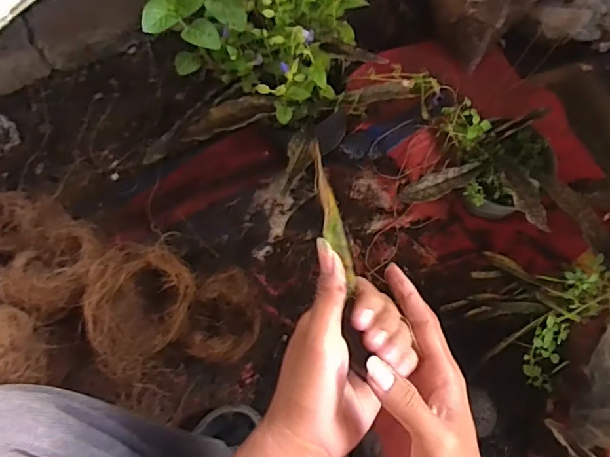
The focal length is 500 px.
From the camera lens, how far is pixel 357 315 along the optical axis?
0.31 metres

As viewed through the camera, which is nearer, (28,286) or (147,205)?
(28,286)

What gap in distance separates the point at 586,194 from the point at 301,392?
1.731 feet

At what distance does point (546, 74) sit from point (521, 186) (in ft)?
1.03

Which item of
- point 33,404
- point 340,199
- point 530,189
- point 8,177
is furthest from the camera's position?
point 8,177

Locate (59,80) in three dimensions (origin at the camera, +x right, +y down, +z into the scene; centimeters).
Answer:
(-38.6, -23.9, 88.7)

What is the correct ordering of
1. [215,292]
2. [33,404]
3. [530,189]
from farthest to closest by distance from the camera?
1. [215,292]
2. [530,189]
3. [33,404]

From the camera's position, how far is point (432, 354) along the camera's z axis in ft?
1.02

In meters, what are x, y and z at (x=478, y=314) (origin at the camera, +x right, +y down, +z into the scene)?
(0.244, 0.120, 0.663)

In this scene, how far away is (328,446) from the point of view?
0.983 feet

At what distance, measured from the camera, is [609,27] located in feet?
2.46

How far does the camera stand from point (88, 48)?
2.710ft

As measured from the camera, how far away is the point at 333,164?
77.1cm

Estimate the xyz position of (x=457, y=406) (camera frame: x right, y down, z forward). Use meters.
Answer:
(0.095, 0.109, 0.294)

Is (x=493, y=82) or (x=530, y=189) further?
(x=493, y=82)

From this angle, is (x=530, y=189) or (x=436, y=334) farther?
(x=530, y=189)

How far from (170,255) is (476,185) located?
1.256 ft

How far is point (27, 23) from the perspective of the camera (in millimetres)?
845

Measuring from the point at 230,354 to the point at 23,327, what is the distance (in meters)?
0.23

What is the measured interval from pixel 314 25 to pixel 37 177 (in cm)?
49.3

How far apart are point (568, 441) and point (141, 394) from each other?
52.3cm

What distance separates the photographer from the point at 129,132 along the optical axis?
2.817 feet

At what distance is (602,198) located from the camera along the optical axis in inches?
24.08
